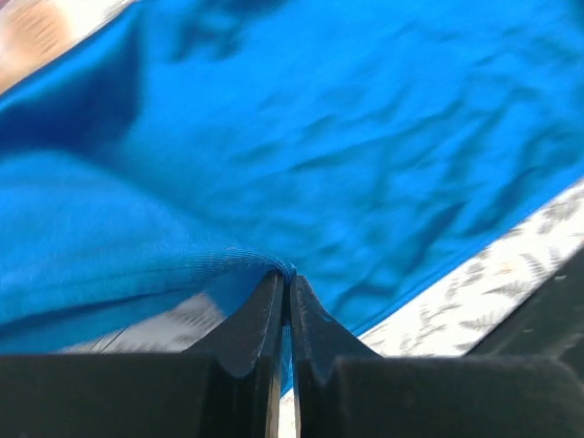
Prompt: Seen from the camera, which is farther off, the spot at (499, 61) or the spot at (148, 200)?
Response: That would be the spot at (499, 61).

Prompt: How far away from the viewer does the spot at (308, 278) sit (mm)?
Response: 271 mm.

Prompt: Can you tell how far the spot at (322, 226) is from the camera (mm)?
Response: About 265 mm.

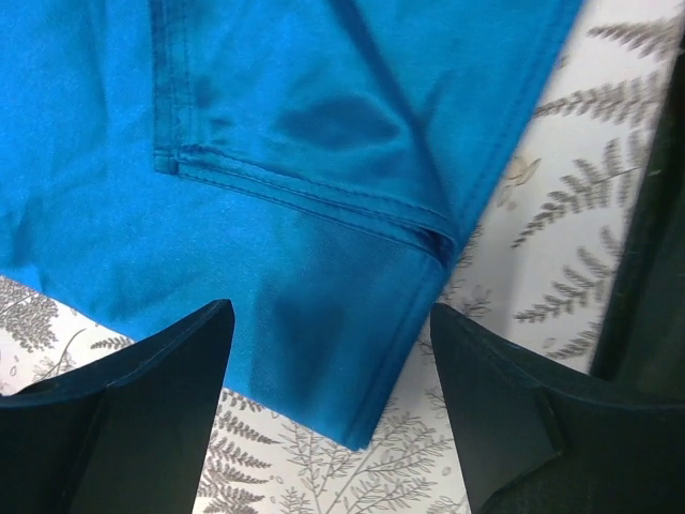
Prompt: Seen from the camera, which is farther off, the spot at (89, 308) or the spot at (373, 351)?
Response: That would be the spot at (89, 308).

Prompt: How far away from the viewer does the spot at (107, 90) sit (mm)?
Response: 166 mm.

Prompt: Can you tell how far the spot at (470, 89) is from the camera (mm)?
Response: About 133 mm.

